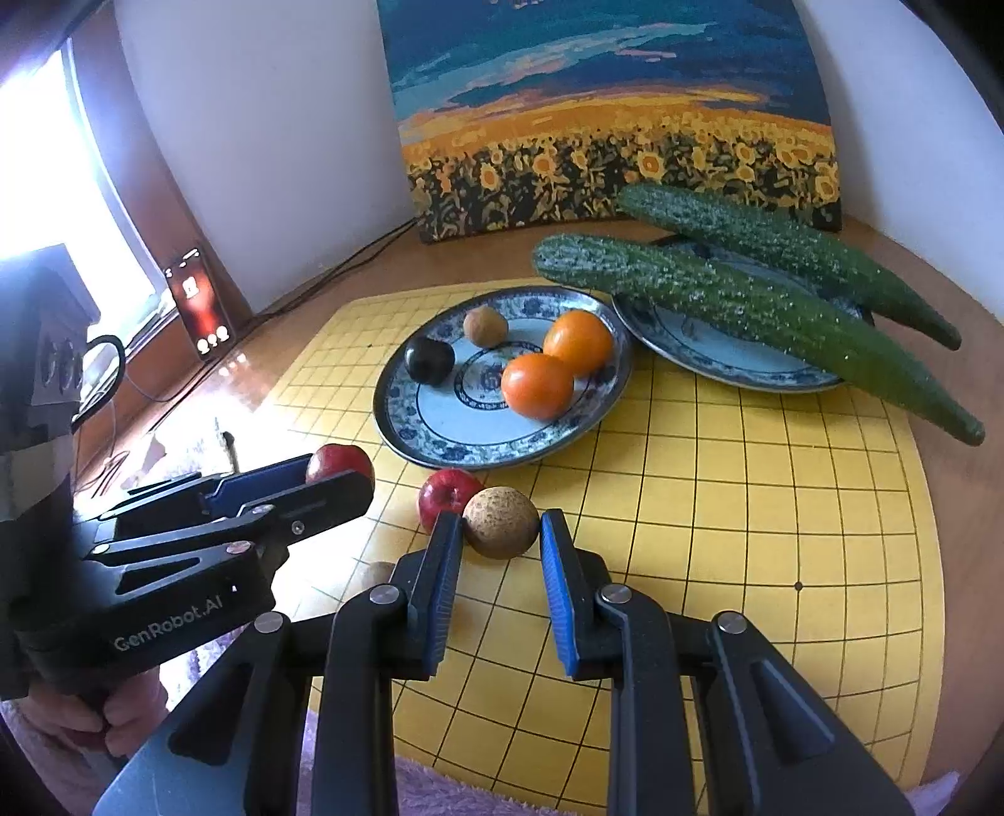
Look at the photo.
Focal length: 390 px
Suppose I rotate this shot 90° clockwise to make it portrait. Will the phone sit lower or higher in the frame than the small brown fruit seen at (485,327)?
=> Higher.
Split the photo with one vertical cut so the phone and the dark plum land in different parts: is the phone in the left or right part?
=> Left.
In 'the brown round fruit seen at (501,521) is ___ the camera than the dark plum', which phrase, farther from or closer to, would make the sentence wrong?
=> Farther from.
